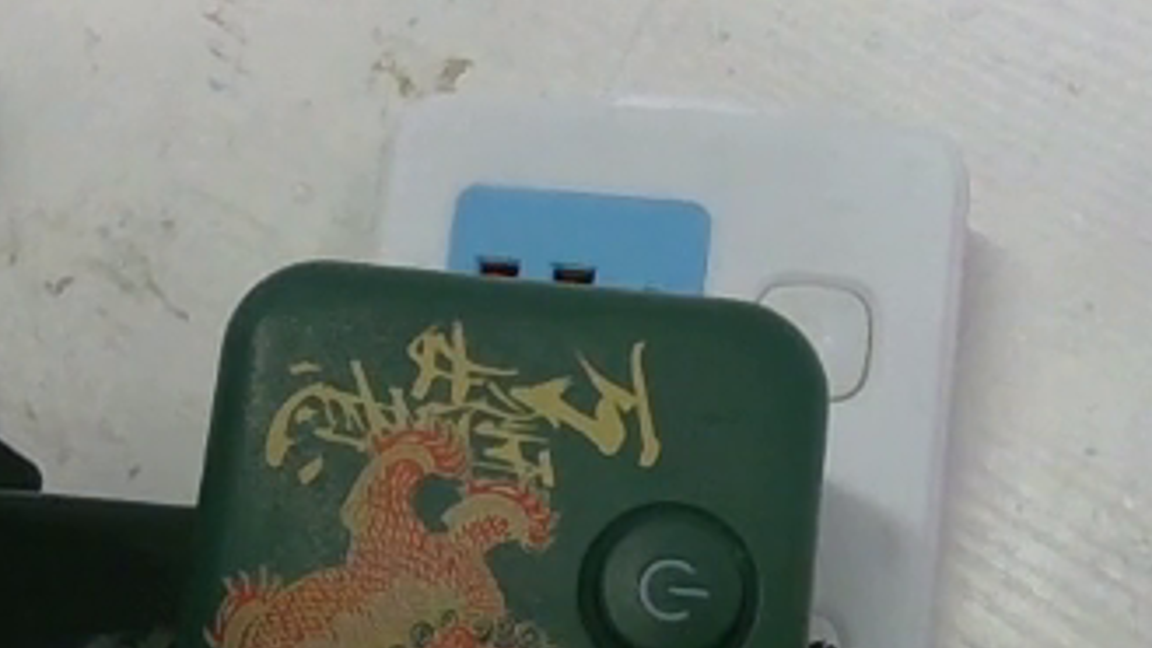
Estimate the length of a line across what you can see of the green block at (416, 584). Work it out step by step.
True span ≈ 5.3 cm
Endpoints: (199, 564), (805, 621)
Span in the image = √((805 − 199)² + (621 − 564)²) = 609 px
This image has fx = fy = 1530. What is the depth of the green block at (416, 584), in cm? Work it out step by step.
Depth = focal length × true span / span in the image = 1530 × 5.3 / 609 = 13.3 cm
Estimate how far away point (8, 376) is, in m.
0.267
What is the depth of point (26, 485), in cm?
17.4
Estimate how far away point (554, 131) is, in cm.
20.4
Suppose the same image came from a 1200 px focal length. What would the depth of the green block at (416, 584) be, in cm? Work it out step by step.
Depth = focal length × true span / span in the image = 1200 × 5.3 / 609 = 10.4 cm
